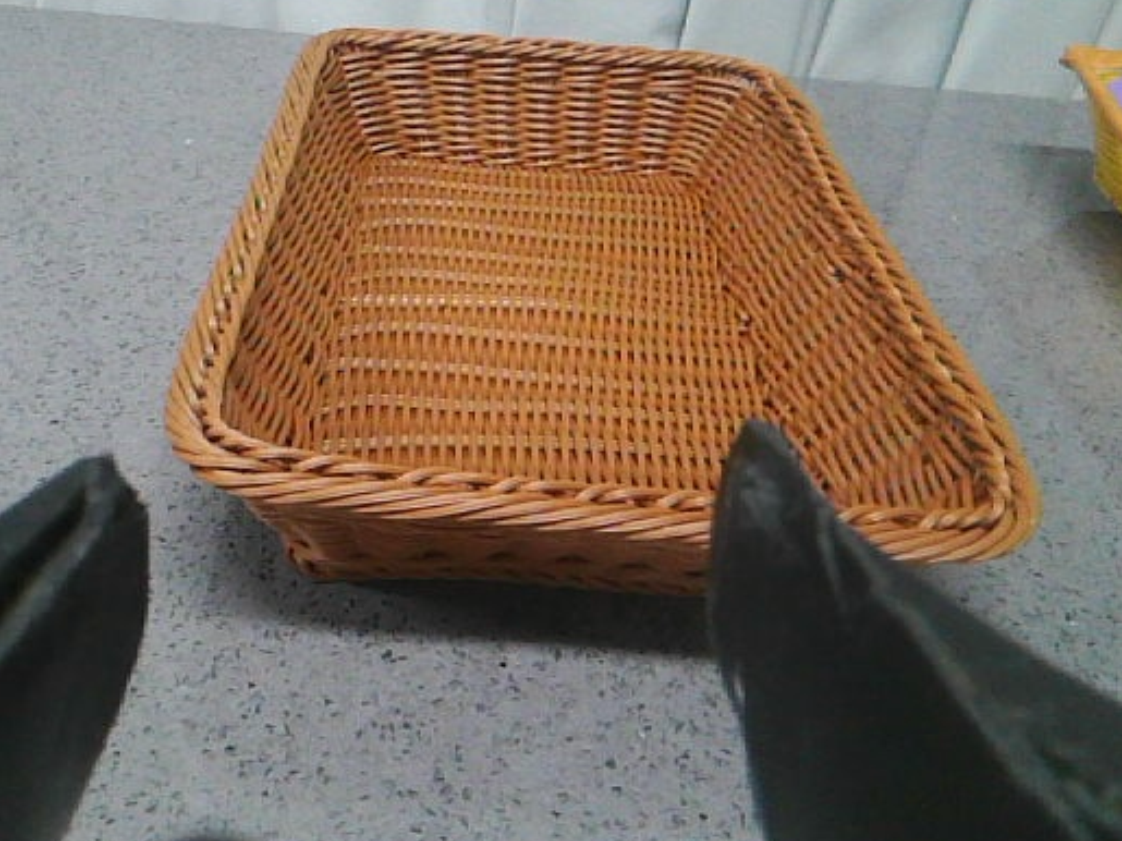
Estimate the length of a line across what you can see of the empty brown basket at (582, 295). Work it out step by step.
Real size ≈ 24.2 cm
Edge pixels: (201, 298), (941, 325)
Size in the image = √((941 − 201)² + (325 − 298)²) = 740 px
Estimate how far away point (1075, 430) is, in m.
0.427
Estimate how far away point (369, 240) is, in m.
0.480
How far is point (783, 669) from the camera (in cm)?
9.4
